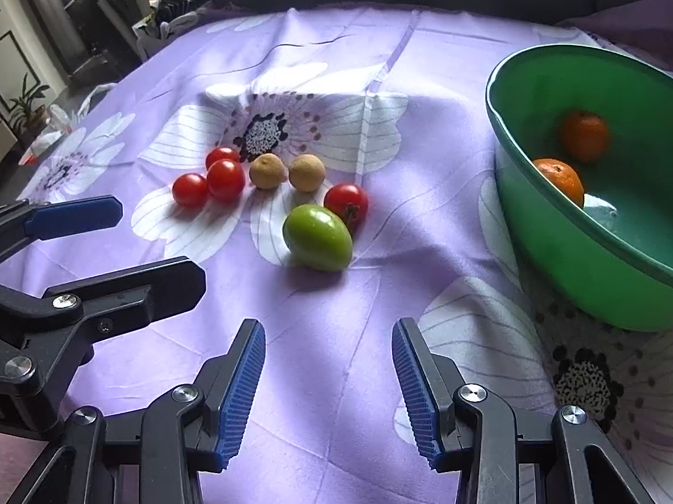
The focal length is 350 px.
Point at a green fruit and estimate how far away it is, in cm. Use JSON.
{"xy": [319, 240], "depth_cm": 18.8}
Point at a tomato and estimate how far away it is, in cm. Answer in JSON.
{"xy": [226, 176], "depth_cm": 24.3}
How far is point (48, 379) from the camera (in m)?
0.051
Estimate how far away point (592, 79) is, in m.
0.191
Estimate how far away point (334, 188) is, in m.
0.216
